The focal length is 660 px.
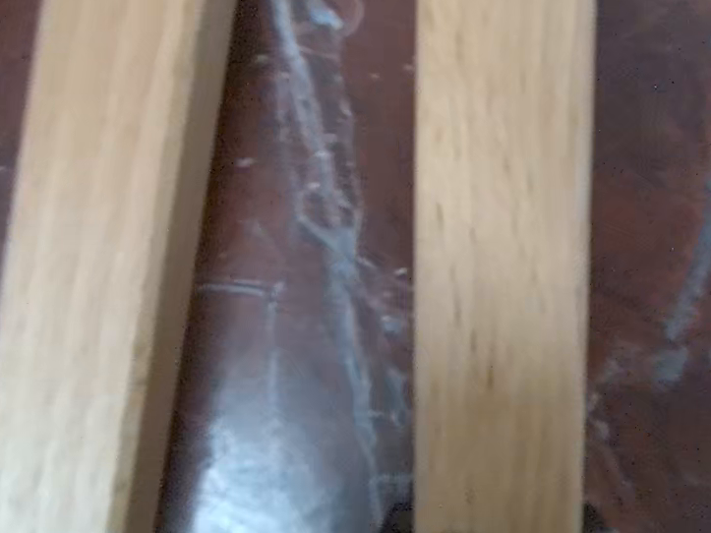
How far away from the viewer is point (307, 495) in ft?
0.349

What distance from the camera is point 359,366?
0.333ft

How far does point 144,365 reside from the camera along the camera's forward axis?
0.322 ft

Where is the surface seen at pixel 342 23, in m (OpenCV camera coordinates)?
(-0.002, -0.033, 0.094)

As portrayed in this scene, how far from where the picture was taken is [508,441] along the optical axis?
0.074 metres

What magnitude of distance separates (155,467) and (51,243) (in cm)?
3.3

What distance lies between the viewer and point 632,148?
0.089 meters

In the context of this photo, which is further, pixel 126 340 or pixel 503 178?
pixel 126 340

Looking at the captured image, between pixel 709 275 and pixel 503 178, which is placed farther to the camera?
pixel 709 275

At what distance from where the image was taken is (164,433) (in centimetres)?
10.6

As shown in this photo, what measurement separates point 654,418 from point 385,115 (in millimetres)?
57

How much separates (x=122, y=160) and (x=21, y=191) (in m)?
0.014

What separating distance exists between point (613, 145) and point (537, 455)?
0.042m

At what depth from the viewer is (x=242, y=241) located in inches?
4.02

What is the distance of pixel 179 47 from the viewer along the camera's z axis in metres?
0.090

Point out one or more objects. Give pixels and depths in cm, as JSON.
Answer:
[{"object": "easel", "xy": [501, 72], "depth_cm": 6.7}]

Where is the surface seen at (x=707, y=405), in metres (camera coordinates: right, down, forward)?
(0.052, 0.019, 0.093)
